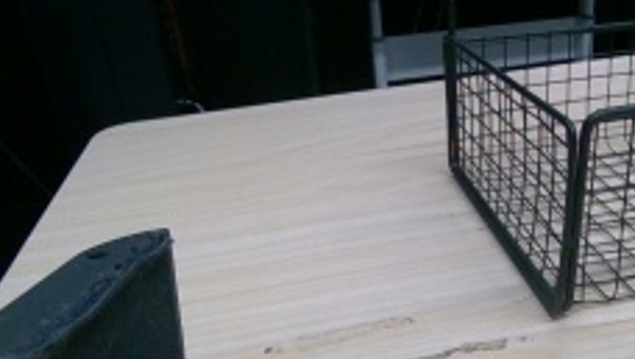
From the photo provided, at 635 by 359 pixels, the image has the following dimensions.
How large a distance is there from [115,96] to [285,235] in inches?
50.13

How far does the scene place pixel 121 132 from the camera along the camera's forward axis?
50.5 cm

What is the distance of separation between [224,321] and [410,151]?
0.18 metres

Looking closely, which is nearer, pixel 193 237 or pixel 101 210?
pixel 193 237

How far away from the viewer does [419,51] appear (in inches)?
63.27

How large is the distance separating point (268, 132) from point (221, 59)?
1.41 metres

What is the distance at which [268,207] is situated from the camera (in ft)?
1.11

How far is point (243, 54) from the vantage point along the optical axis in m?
1.79

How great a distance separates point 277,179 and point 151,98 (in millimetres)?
1212

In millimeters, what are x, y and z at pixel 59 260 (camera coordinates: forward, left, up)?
(321, 125, -41)

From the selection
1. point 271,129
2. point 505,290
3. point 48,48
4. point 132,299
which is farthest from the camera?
point 48,48

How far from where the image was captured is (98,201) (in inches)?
15.09

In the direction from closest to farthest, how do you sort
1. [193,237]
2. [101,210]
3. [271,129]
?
[193,237] < [101,210] < [271,129]

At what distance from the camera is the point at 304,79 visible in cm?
180.5

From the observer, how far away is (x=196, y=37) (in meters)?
1.79

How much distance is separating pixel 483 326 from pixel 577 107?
262mm

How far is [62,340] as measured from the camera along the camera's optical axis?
63mm

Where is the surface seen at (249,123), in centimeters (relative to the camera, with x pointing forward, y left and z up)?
(47.9, 4.9, 4.2)

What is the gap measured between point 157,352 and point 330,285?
182 mm

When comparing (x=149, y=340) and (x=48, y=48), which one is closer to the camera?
(x=149, y=340)

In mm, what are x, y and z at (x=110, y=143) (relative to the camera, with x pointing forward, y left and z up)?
(484, 151, 26)

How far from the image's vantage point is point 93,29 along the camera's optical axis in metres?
1.42

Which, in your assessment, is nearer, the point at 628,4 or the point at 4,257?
the point at 4,257
